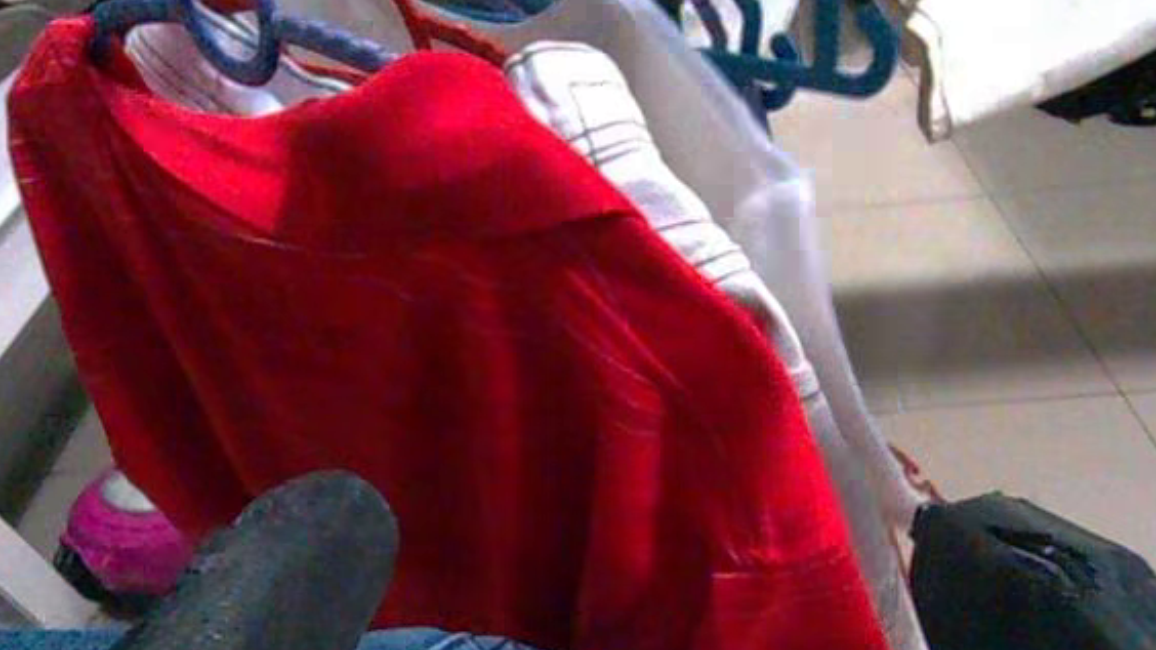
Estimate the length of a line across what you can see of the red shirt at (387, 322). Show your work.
Physical span ≈ 33.4 cm
Endpoints: (9, 139), (849, 546)
Apparent span = √((849 - 9)² + (546 - 139)²) = 933 px
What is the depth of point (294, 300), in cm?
28.7
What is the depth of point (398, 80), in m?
0.211
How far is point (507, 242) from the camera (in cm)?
23.0
